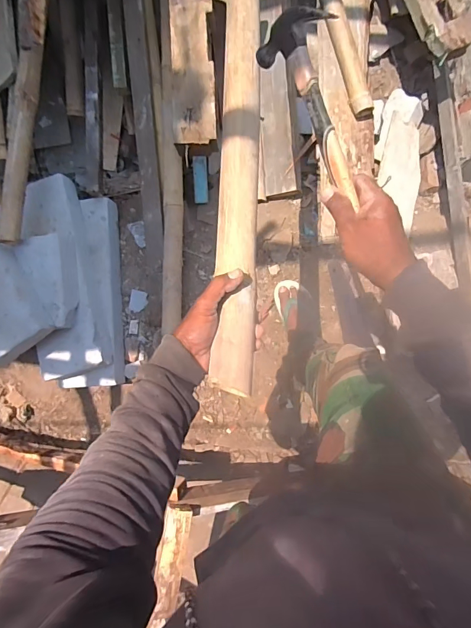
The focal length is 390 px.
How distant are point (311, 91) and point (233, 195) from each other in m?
0.172

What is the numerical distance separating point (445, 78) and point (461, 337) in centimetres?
120.8

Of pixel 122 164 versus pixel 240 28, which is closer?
pixel 240 28

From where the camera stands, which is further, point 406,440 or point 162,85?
point 162,85

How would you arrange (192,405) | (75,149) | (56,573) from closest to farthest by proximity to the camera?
(56,573) < (192,405) < (75,149)

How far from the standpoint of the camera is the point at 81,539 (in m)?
0.359

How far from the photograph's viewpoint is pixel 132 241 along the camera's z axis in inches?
52.90

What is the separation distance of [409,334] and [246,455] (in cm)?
104.5

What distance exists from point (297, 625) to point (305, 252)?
44.42 inches

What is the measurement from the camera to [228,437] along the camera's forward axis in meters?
1.280

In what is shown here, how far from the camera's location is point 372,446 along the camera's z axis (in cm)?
56.4

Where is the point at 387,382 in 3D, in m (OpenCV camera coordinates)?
(0.244, 0.109, 0.618)

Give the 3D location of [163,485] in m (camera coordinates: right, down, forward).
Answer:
(-0.080, 0.190, 0.431)

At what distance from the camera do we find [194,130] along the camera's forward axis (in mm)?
1034

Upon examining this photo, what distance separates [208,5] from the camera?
104.4cm

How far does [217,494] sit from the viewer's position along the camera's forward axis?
1063 millimetres

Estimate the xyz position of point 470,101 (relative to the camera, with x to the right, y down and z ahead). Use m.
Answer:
(0.743, -0.671, 1.209)

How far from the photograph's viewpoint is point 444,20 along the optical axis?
1032 mm

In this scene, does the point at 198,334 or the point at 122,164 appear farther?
the point at 122,164

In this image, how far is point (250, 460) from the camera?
1351mm

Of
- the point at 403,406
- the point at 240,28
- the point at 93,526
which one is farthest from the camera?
the point at 240,28

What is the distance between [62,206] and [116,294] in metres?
0.312

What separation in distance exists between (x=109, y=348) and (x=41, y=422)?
18.69 inches
